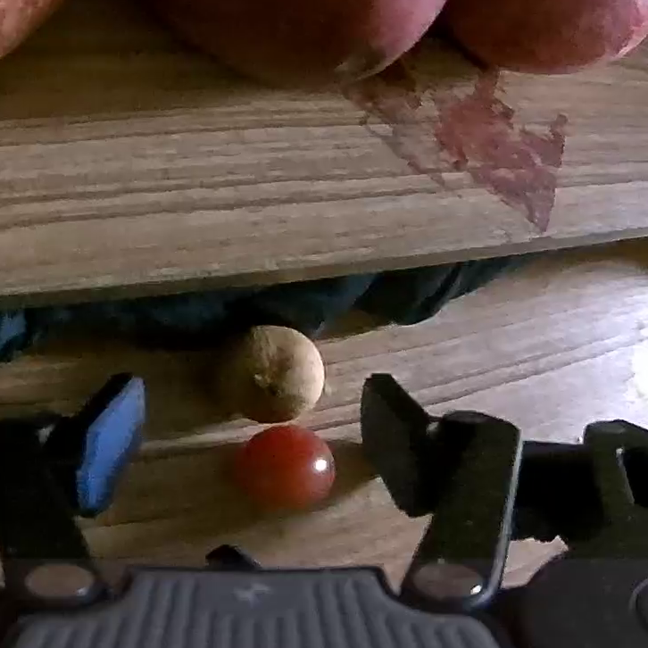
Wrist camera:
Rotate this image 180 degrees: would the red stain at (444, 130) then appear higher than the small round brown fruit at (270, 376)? no
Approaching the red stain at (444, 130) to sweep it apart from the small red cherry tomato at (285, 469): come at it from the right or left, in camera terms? left
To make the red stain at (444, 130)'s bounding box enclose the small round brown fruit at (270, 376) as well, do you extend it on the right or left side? left
